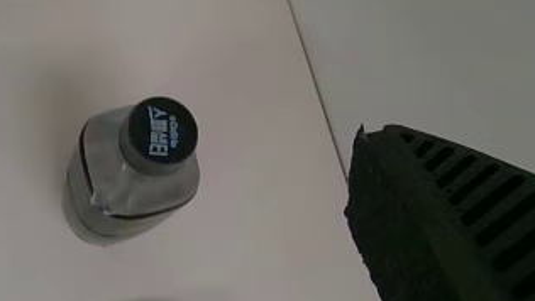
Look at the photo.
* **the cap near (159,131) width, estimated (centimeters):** 4.1
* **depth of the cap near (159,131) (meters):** 0.348
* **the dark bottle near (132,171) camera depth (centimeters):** 36.0
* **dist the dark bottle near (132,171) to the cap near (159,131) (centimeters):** 2.9
